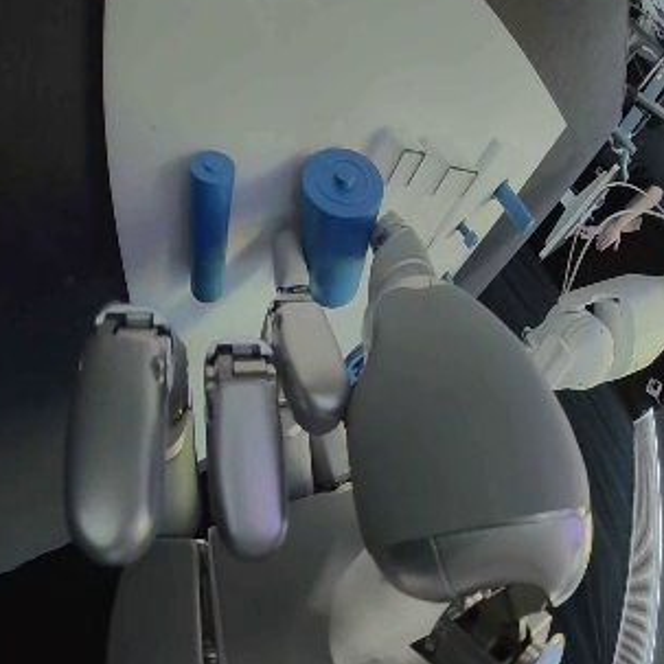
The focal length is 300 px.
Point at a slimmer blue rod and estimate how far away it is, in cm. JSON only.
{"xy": [209, 224], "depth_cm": 8.6}
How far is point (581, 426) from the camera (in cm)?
156.1
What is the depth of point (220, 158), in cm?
8.1
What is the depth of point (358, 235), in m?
0.112
